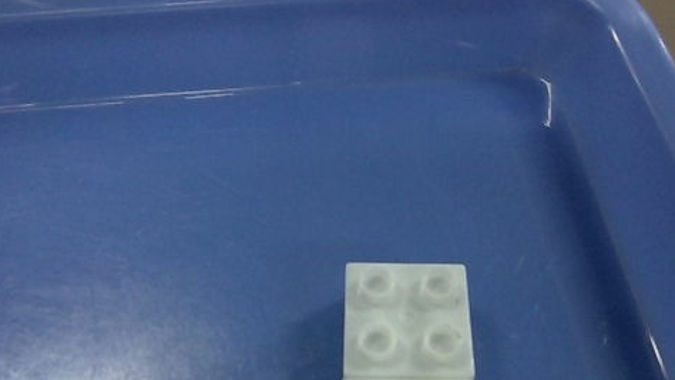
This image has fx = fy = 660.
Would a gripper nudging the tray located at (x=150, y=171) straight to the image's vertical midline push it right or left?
Right
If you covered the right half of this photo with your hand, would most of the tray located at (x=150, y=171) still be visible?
Yes
